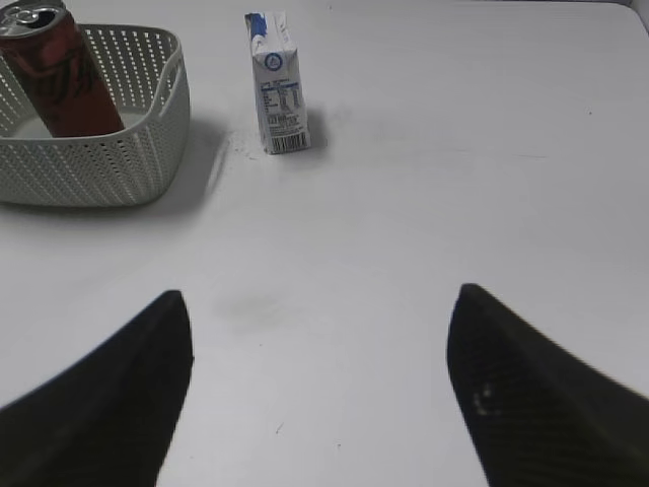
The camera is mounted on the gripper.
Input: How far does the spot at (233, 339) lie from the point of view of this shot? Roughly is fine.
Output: About 0.35 metres from the camera.
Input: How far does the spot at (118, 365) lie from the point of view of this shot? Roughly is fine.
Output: About 0.08 metres from the camera.
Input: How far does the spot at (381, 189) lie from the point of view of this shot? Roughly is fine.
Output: About 0.43 metres from the camera.
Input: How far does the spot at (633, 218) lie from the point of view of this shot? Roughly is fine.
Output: About 0.40 metres from the camera.
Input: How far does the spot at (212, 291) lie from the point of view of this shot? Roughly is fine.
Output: About 0.38 metres from the camera.
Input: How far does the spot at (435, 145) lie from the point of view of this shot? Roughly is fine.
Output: About 0.46 metres from the camera.
